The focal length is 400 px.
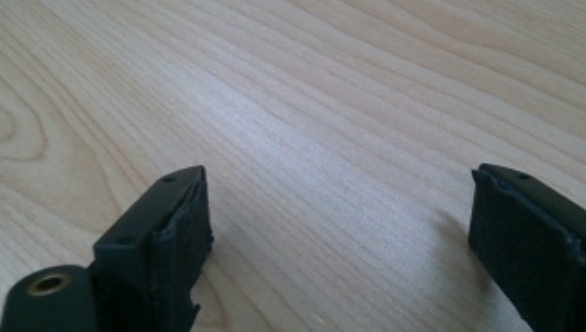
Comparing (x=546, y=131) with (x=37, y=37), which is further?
(x=37, y=37)

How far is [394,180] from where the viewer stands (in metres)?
0.151

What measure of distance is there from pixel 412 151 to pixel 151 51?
0.127m

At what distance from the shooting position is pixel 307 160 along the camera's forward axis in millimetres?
156

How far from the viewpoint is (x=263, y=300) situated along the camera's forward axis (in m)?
0.132

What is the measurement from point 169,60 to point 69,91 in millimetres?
45

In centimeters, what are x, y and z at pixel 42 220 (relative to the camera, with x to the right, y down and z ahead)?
(-9.3, 2.0, 14.9)

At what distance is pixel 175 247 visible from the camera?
0.074m

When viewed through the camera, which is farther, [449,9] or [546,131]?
[449,9]

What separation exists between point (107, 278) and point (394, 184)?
0.109 meters

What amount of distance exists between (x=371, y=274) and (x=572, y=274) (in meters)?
0.074

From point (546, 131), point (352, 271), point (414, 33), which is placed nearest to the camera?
point (352, 271)

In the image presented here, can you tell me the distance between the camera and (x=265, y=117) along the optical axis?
16.7 cm

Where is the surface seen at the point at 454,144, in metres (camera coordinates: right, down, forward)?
(0.066, -0.009, 0.158)

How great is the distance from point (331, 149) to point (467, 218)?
0.188 ft

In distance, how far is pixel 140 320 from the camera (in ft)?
0.233

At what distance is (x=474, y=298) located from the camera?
13.0 centimetres

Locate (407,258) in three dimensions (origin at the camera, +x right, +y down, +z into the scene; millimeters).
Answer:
(40, 32, 137)

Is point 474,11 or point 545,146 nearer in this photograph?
point 545,146

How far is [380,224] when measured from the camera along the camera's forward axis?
5.64 inches

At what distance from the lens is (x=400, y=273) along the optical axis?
0.135 m

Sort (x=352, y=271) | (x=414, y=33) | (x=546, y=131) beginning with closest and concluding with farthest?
(x=352, y=271)
(x=546, y=131)
(x=414, y=33)

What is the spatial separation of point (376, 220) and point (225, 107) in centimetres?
7.9
